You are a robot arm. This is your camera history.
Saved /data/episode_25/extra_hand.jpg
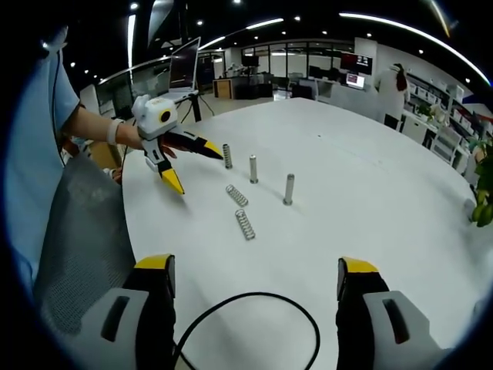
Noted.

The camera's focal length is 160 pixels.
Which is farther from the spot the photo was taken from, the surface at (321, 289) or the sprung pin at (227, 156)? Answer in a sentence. Between the surface at (321, 289) and the sprung pin at (227, 156), the object deeper in the scene is the sprung pin at (227, 156).
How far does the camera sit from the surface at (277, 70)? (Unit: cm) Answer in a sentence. The z-distance from the camera to the surface at (277, 70) is 459.1 cm.
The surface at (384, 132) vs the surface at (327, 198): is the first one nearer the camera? No.
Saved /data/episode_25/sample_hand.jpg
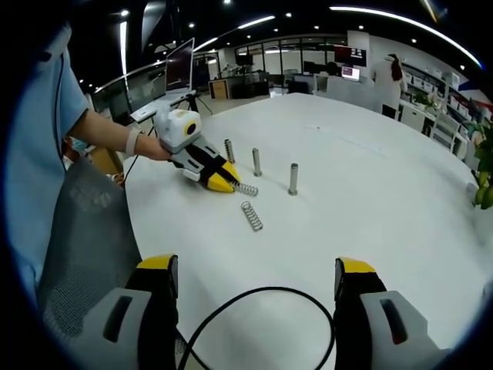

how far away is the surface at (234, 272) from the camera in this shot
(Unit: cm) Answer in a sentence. In this image, the depth of the surface at (234, 272) is roughly 18.5 cm.
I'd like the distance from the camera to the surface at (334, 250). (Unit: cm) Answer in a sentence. The surface at (334, 250) lies at roughly 19.0 cm from the camera.
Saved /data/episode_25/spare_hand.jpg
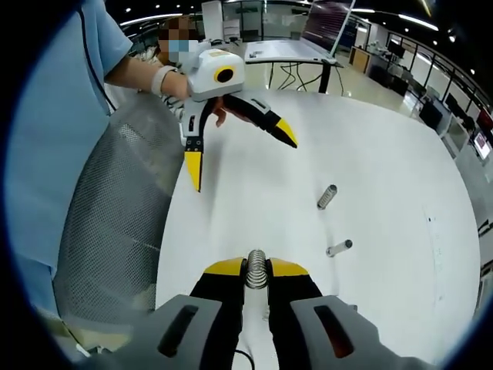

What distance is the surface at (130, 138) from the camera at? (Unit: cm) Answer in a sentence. In this image, the depth of the surface at (130, 138) is roughly 22.7 cm.
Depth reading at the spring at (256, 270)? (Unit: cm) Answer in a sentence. By my estimate, the spring at (256, 270) is 10.5 cm from the camera.
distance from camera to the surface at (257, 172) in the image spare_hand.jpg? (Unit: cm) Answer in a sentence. In camera coordinates, the surface at (257, 172) in the image spare_hand.jpg has a depth of 29.6 cm.
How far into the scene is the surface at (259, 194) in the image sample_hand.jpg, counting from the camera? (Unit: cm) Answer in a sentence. The z-distance from the camera to the surface at (259, 194) in the image sample_hand.jpg is 28.7 cm.
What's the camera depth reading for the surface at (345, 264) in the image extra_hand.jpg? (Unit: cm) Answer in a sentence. The surface at (345, 264) in the image extra_hand.jpg appears at a camera distance of 8.8 cm.
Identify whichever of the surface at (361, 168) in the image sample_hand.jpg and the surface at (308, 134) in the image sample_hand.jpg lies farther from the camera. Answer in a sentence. Comparing how far the surface at (361, 168) in the image sample_hand.jpg and the surface at (308, 134) in the image sample_hand.jpg are from the camera, the farther is the surface at (308, 134) in the image sample_hand.jpg.
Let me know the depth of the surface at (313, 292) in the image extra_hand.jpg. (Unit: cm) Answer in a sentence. The picture puts the surface at (313, 292) in the image extra_hand.jpg at a depth of 16.1 cm.
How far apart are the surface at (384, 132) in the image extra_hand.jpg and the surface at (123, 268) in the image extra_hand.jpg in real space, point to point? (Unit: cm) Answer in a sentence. The distance of the surface at (384, 132) in the image extra_hand.jpg from the surface at (123, 268) in the image extra_hand.jpg is about 103.8 cm.
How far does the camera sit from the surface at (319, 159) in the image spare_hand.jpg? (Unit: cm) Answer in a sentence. The range from the camera to the surface at (319, 159) in the image spare_hand.jpg is 30.8 cm.
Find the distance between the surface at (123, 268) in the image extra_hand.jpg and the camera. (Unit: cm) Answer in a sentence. The distance from the camera to the surface at (123, 268) in the image extra_hand.jpg is 18.4 cm.
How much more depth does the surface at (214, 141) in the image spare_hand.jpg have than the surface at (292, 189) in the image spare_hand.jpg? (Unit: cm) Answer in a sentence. From the camera, the surface at (214, 141) in the image spare_hand.jpg is more distant than the surface at (292, 189) in the image spare_hand.jpg by 7.3 cm.
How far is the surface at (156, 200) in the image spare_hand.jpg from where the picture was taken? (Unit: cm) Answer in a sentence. The distance between the lens and the surface at (156, 200) in the image spare_hand.jpg is 26.9 cm.
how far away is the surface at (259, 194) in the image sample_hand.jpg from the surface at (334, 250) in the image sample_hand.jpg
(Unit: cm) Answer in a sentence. Taking depth into account, the surface at (334, 250) in the image sample_hand.jpg and the surface at (259, 194) in the image sample_hand.jpg are 15.8 cm apart.
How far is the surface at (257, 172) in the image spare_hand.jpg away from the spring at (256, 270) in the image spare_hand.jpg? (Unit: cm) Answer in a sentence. The estimated distance from the spring at (256, 270) in the image spare_hand.jpg to the surface at (257, 172) in the image spare_hand.jpg is 21.0 cm.
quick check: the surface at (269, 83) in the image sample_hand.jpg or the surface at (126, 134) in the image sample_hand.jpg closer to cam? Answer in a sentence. Of the surface at (269, 83) in the image sample_hand.jpg and the surface at (126, 134) in the image sample_hand.jpg, the one in front from the camera's view is the surface at (126, 134) in the image sample_hand.jpg.
